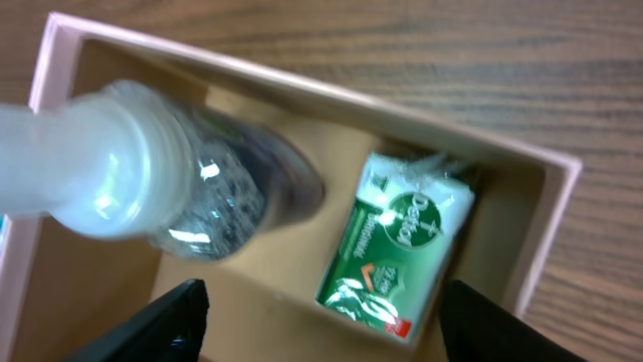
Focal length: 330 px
Suppose one were moved onto the camera's line of sight to the other, both keeping their distances. Which of the bottle at (139, 165) or the green packet at (412, 205) would do the blocking?
the bottle
For an observer way out past the bottle at (139, 165) and the green packet at (412, 205), facing the camera, which would be the background object, the bottle at (139, 165) or the green packet at (412, 205)?
the bottle
In which direction, rightward or leftward from the camera, would a sideways sweep of the bottle at (139, 165) bring it into contact with the green packet at (412, 205)?
rightward
If the image centre were the origin and the x-axis pointed left, would the bottle at (139, 165)'s x value be positive or negative?
positive
